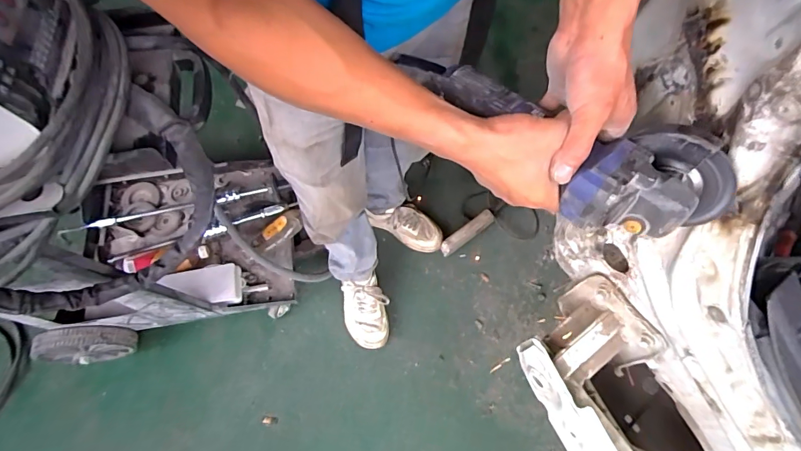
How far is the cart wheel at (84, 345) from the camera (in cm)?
99.2
